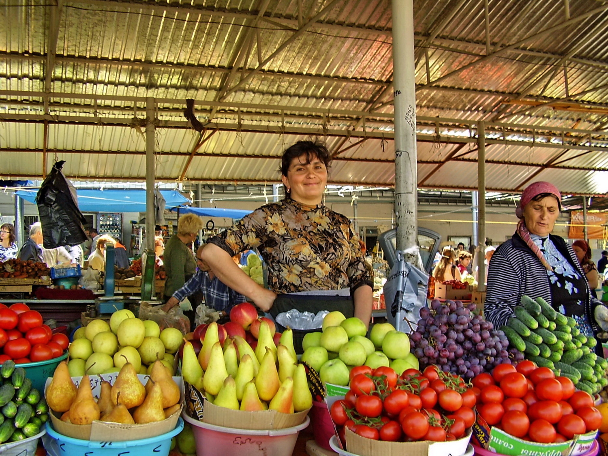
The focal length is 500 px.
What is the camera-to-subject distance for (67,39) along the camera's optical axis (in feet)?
21.3

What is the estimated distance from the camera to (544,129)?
381 inches

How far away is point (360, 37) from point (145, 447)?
6757 mm

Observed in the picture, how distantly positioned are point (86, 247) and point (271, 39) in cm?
1035

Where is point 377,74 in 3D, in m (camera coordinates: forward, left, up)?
(8.14, -1.20, 2.48)

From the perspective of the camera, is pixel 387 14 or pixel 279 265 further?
pixel 387 14

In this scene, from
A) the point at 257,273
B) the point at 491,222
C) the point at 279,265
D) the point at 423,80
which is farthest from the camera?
the point at 491,222

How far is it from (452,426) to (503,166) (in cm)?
1143

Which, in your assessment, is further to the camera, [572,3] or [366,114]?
[366,114]

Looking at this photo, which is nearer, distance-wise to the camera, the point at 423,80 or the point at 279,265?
the point at 279,265

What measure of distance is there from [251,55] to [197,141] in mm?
2344

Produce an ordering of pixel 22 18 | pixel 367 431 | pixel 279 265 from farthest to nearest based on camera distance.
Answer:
pixel 22 18
pixel 279 265
pixel 367 431

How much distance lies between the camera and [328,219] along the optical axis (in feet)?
9.07

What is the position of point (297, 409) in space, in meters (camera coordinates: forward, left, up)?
(1.58, 0.02, -0.57)

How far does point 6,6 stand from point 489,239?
8.80m

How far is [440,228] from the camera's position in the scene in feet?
78.5

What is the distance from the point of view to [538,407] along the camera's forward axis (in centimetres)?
143

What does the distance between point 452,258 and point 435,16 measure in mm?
5078

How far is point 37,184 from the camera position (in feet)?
47.3

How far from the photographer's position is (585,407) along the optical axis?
145 centimetres

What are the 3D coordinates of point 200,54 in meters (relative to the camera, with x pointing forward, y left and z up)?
(7.11, 1.46, 2.46)

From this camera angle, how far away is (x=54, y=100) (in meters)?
8.05

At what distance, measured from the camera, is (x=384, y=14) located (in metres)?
6.68
